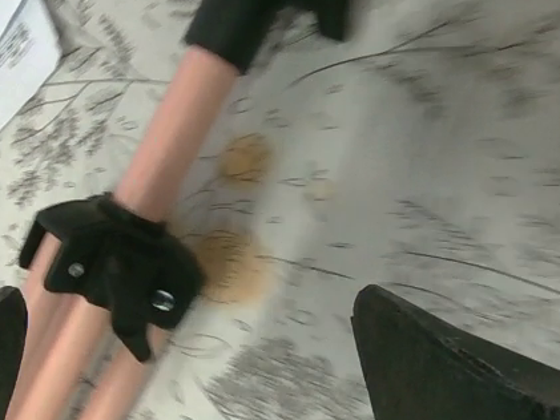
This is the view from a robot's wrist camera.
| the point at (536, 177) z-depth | 182 mm |
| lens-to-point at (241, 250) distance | 207 mm |
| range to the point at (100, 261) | 169 mm |
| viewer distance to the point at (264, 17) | 188 mm |
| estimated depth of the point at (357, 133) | 198 mm |
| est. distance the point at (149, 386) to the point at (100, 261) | 69 mm |
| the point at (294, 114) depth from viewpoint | 205 mm |
